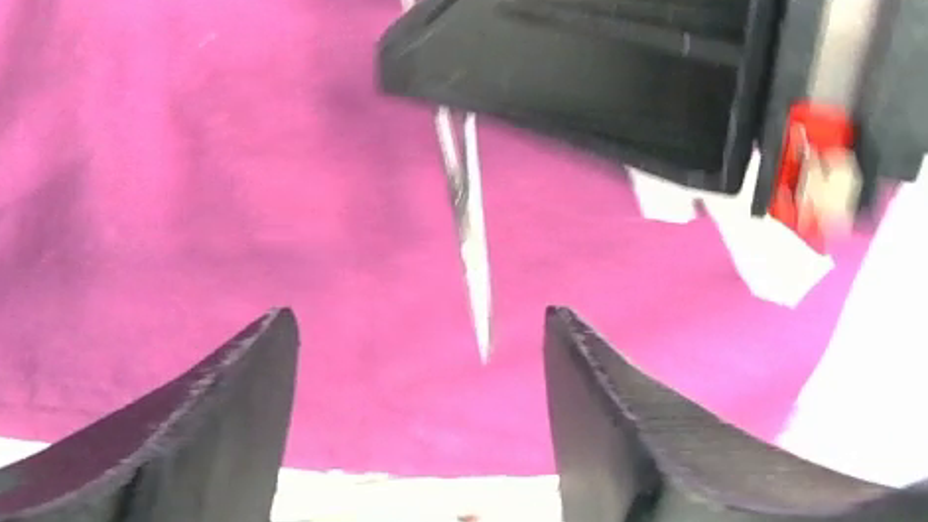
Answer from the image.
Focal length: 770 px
Straight-line range from the fingertips to the cloth at x=111, y=136: 3.9 inches.
